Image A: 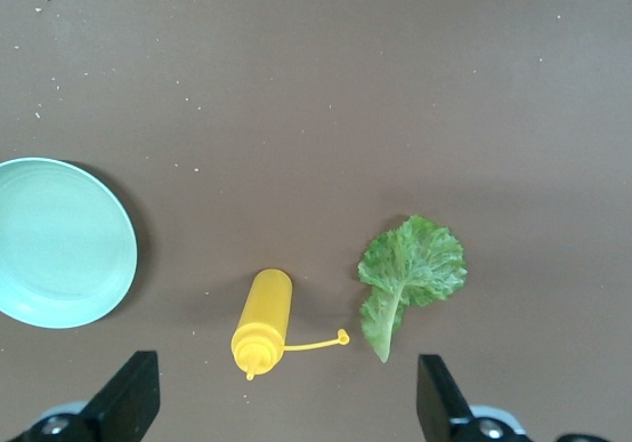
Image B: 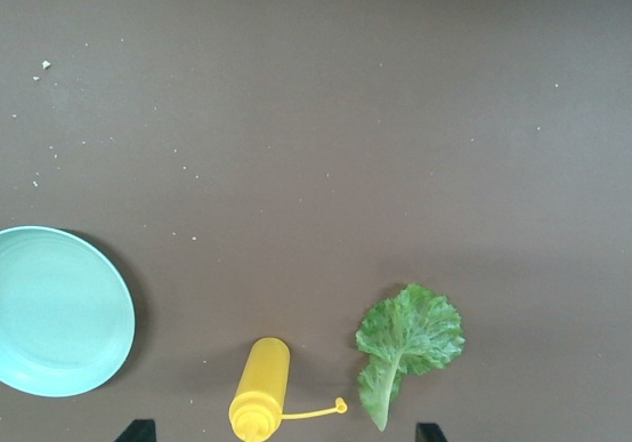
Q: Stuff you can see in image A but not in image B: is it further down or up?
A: Down
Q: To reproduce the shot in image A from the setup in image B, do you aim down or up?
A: Down
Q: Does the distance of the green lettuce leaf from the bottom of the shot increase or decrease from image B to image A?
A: Increase
